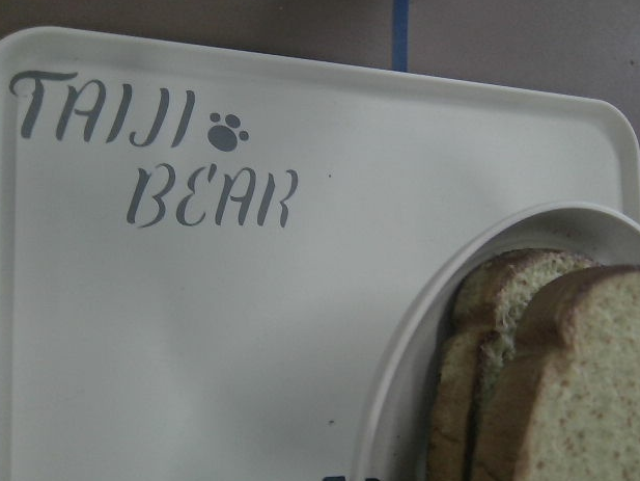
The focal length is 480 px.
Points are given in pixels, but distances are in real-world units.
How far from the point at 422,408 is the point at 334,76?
0.581 feet

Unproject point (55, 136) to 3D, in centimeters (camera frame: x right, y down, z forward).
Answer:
(-12.1, -4.7, 22.0)

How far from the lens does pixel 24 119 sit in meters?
0.216

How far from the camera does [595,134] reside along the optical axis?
32.7cm

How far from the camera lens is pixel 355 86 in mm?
269

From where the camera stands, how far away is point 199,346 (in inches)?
9.16

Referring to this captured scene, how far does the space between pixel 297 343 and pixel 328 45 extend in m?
0.164

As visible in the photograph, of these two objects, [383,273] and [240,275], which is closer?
[240,275]

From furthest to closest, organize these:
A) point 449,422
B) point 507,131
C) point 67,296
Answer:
point 507,131
point 67,296
point 449,422

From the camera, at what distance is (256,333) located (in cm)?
24.2

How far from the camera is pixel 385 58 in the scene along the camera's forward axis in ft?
0.920

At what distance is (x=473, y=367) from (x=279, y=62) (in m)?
0.180

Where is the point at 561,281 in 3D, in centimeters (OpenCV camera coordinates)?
(7.7, 1.3, 15.4)

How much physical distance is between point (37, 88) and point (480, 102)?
9.41 inches

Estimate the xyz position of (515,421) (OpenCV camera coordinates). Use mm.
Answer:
(54, 50, 134)

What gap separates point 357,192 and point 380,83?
6.3cm

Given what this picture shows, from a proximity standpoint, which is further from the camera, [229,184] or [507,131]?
[507,131]

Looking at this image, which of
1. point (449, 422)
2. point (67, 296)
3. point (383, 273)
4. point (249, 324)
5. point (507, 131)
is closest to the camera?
point (449, 422)

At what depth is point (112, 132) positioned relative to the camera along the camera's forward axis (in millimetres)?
228

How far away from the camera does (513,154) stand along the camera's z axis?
303 mm

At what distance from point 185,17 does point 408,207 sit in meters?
0.154

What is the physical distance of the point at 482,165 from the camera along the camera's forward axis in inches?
11.59
